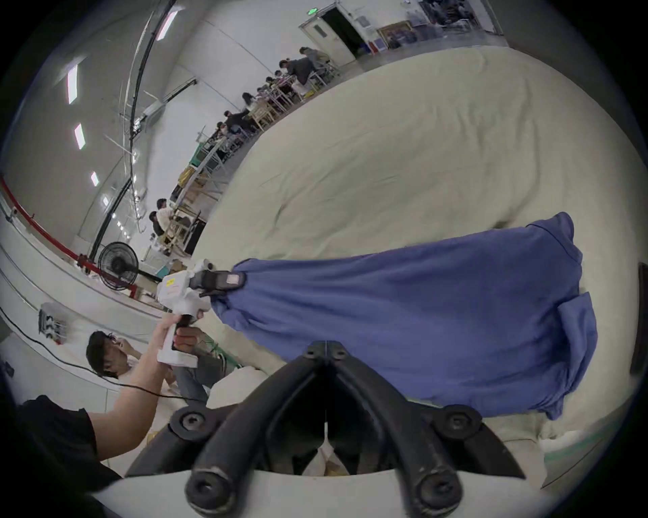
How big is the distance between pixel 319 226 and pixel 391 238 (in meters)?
0.155

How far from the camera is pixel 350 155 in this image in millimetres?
415

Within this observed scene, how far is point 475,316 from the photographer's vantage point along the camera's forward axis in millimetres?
129

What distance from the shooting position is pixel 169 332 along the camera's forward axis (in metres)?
0.263

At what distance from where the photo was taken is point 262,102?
380.7cm

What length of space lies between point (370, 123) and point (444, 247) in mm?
431

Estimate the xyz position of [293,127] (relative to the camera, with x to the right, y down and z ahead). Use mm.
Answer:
(-165, -713, 870)

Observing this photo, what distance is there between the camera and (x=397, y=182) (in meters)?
0.297

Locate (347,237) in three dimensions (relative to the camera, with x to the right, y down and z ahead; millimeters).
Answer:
(39, -36, 314)

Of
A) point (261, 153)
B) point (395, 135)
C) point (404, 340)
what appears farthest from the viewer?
point (261, 153)

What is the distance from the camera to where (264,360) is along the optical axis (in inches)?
12.54

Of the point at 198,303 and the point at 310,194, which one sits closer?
the point at 198,303

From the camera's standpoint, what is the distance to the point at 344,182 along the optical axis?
0.383m

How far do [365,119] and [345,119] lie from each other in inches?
4.26

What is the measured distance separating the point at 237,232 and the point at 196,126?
444.94 inches

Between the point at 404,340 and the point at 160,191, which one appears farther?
the point at 160,191

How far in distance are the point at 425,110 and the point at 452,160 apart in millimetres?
217

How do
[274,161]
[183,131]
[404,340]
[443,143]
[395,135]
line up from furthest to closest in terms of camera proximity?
[183,131], [274,161], [395,135], [443,143], [404,340]

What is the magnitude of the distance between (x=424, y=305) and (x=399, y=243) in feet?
0.315

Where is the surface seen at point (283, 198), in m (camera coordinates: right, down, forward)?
(-0.115, -0.171, 0.519)

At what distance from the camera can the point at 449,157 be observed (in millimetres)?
249

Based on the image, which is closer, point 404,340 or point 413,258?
point 404,340

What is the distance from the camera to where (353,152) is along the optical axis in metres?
0.414
